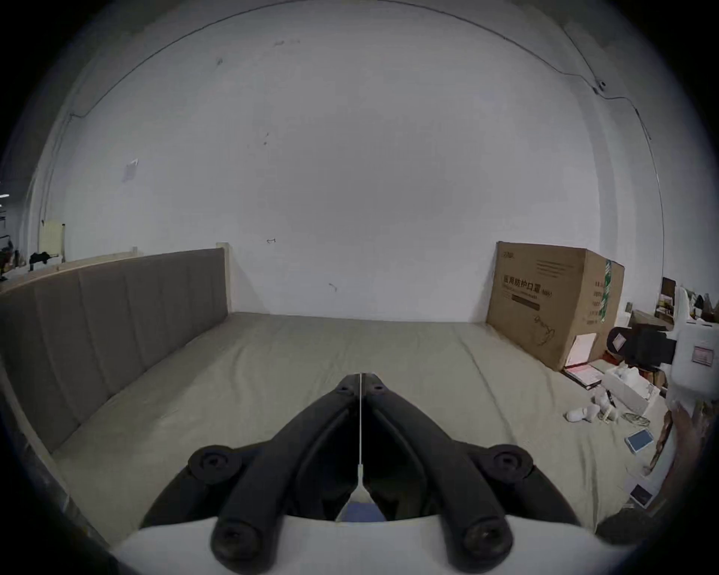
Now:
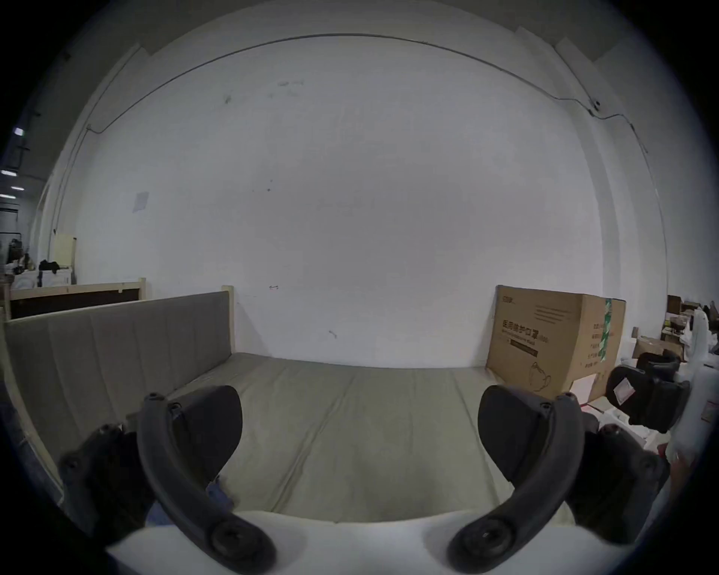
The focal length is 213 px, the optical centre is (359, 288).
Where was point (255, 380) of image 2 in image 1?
[254, 337]
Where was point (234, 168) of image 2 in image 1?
[227, 126]
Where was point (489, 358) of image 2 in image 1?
[489, 314]
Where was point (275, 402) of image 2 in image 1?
[276, 356]
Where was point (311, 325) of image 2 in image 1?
[310, 278]
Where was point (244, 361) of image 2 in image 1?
[242, 320]
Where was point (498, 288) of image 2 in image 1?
[498, 244]
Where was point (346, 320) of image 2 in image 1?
[346, 272]
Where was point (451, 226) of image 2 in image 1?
[452, 180]
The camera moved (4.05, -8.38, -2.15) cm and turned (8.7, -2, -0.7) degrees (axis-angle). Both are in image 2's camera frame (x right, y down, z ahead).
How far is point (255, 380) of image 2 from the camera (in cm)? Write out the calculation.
Same point in image 1: (254, 337)
Lens distortion: too large to triangulate
Estimated depth ~ 79.9 cm
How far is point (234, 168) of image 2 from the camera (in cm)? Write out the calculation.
Same point in image 1: (227, 126)
Lens distortion: too large to triangulate
Estimated depth ~ 105.0 cm
